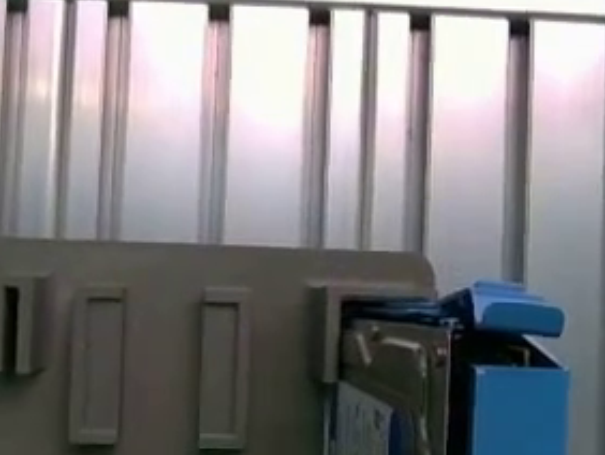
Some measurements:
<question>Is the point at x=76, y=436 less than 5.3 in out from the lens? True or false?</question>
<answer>false</answer>
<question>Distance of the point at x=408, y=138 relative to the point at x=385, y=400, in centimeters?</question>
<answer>13.9 cm</answer>
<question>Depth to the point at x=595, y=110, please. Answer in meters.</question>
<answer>The point at x=595, y=110 sits about 0.349 m away.</answer>
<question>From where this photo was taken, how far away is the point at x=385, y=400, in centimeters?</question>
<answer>Approximately 22.8 cm.</answer>
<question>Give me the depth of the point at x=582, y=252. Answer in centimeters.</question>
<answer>Estimated at 34.3 cm.</answer>
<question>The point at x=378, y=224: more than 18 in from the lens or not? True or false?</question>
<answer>false</answer>
